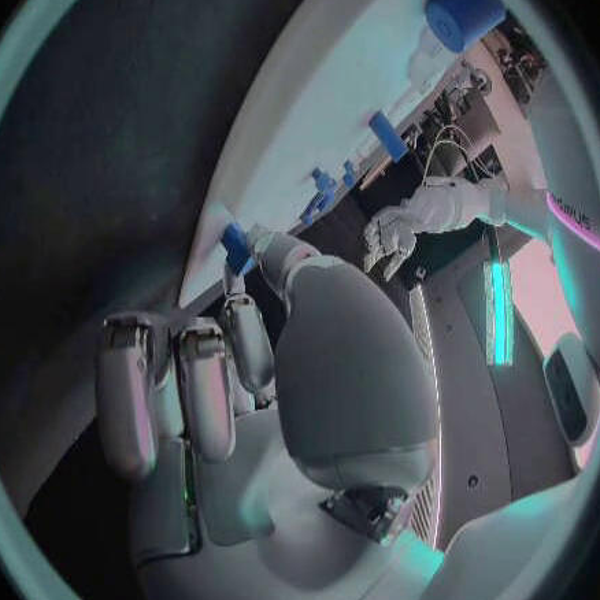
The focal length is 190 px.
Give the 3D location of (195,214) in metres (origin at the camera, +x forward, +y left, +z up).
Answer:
(0.091, 0.059, 0.040)

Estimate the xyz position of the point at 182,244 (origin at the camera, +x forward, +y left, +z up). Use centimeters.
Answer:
(10.1, 7.4, 2.9)

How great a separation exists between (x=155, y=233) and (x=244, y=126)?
59 mm

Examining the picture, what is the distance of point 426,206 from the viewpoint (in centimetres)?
34.5

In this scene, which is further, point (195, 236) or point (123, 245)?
point (195, 236)

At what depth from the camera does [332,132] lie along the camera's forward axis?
99mm

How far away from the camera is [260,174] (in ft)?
0.254

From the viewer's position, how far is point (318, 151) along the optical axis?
0.109m

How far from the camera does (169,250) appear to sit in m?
0.092

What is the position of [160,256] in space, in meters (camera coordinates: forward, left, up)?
(0.089, 0.081, 0.021)

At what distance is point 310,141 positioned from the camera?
0.088 metres

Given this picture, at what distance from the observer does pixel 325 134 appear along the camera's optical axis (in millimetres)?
95

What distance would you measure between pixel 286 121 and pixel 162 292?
0.126m

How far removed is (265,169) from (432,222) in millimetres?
419

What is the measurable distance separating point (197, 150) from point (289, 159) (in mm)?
48

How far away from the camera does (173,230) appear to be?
0.084m

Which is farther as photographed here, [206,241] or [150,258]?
[206,241]

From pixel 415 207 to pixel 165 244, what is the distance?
0.467 metres

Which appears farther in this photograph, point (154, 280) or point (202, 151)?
point (154, 280)

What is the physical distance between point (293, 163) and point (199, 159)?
0.174 ft

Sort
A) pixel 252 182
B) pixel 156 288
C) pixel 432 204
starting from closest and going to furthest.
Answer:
pixel 252 182 → pixel 156 288 → pixel 432 204

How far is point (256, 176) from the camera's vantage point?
0.248 feet

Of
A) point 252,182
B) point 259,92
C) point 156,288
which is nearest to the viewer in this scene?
point 259,92
